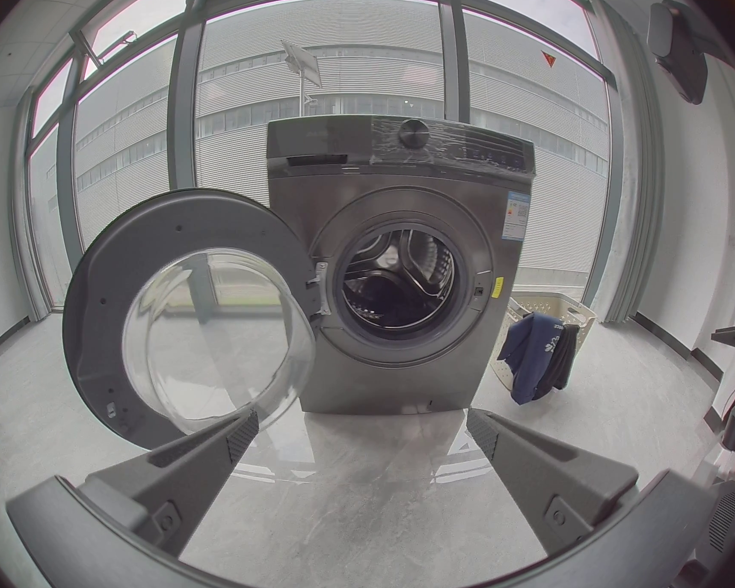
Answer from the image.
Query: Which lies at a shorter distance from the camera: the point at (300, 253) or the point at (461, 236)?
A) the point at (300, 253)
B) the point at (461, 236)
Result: A
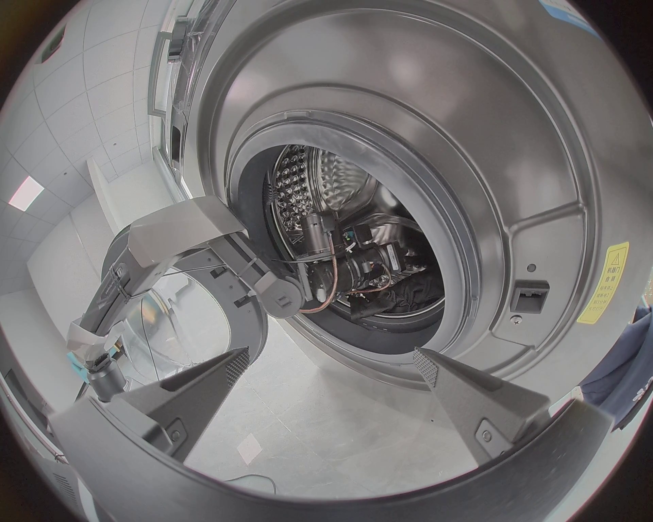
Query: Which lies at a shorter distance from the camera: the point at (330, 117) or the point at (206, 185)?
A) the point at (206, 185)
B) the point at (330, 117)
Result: B
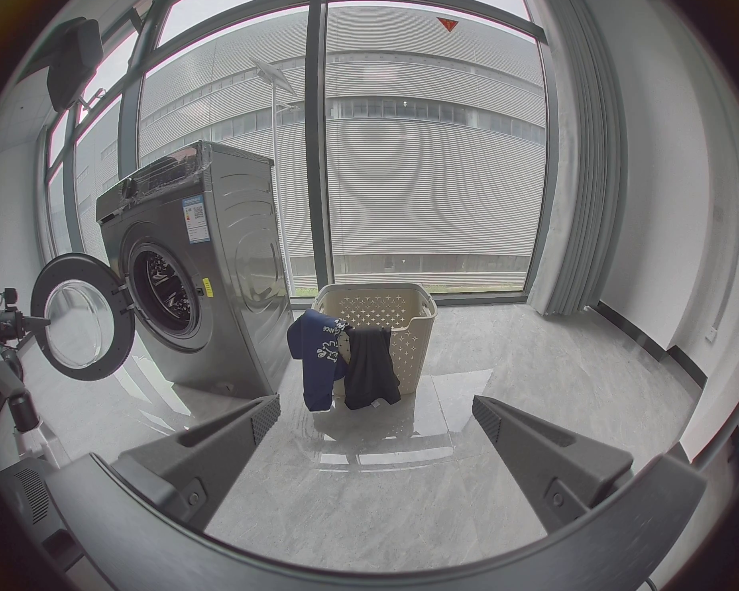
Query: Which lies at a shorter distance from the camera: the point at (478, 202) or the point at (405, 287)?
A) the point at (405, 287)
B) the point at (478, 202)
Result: A
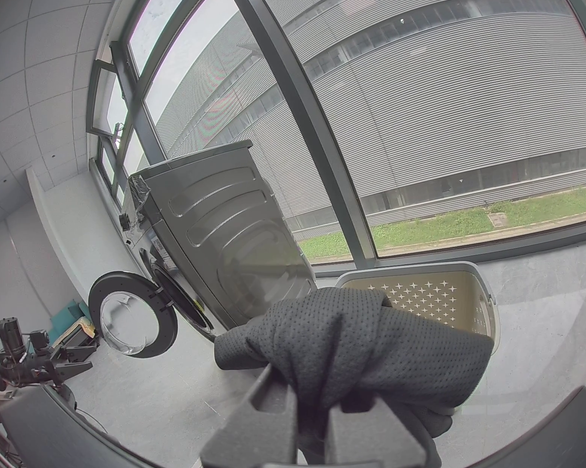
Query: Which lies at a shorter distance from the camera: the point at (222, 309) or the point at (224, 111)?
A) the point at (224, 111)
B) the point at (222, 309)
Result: B
